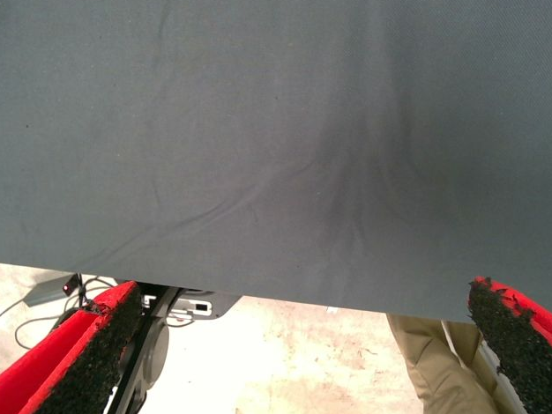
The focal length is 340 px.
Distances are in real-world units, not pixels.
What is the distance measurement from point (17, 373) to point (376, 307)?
308 millimetres

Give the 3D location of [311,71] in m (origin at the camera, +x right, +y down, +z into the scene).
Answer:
(0.025, -0.093, 0.230)

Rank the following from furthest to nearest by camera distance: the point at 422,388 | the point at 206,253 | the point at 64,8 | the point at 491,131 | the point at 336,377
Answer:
the point at 336,377 → the point at 422,388 → the point at 206,253 → the point at 491,131 → the point at 64,8

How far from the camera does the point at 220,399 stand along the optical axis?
1874 mm

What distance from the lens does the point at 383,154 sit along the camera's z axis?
0.836ft

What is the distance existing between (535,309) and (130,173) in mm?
266

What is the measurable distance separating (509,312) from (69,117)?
286 mm

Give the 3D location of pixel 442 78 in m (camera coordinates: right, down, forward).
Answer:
(0.114, -0.088, 0.227)

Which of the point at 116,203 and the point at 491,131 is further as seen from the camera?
the point at 116,203

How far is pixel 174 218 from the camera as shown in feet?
0.948

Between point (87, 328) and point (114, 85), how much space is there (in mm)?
211

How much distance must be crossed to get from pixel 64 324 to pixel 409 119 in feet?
0.777

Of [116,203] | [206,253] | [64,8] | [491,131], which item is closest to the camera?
[64,8]

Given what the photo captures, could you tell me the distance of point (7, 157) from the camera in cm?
26.7

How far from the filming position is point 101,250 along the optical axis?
1.010 feet

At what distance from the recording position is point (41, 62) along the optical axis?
9.19 inches

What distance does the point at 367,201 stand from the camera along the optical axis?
10.79 inches

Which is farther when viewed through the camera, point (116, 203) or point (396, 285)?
point (396, 285)

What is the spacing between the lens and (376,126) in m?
0.245

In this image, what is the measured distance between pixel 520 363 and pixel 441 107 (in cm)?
20.0

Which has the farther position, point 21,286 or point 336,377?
point 336,377

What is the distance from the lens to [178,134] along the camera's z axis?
10.01 inches

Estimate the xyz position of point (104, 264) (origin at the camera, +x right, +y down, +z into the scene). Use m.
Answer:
(-0.160, 0.054, 0.316)
